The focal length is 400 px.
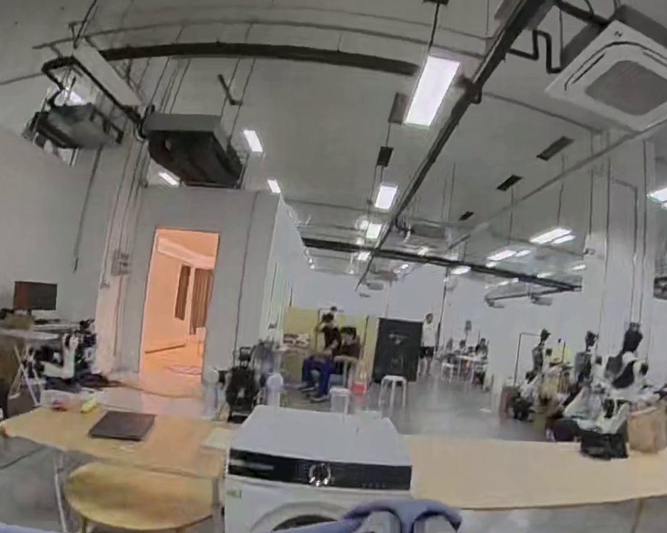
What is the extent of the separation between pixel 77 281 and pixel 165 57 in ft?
11.730

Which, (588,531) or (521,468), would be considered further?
(588,531)

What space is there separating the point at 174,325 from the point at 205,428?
17.743 feet

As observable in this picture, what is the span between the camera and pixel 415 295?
7.937 meters

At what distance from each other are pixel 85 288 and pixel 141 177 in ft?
6.439

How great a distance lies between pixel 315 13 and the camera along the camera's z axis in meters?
3.999

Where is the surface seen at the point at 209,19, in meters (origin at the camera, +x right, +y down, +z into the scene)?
(-1.525, -2.901, 4.067)

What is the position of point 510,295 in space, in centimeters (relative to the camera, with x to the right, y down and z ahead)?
(347.7, 49.5, 732.9)

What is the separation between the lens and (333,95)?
687.4 cm

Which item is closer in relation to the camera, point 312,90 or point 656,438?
point 656,438

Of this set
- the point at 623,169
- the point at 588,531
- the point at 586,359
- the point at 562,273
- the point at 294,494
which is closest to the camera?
the point at 294,494

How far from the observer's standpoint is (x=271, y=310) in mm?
6749

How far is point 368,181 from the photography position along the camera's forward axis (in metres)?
9.279

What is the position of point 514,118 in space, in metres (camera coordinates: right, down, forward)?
(3.054, -2.750, 6.342)

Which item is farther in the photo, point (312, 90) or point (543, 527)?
point (312, 90)

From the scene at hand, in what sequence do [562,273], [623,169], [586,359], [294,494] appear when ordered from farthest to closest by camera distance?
1. [562,273]
2. [623,169]
3. [586,359]
4. [294,494]

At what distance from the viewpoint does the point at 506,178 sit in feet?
28.319

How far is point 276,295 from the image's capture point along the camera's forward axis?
7012mm

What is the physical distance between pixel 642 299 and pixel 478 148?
14.544 ft

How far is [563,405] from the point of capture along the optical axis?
4.452 meters

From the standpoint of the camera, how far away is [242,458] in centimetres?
109.2

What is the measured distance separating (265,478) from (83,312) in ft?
17.648

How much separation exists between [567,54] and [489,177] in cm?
662.9
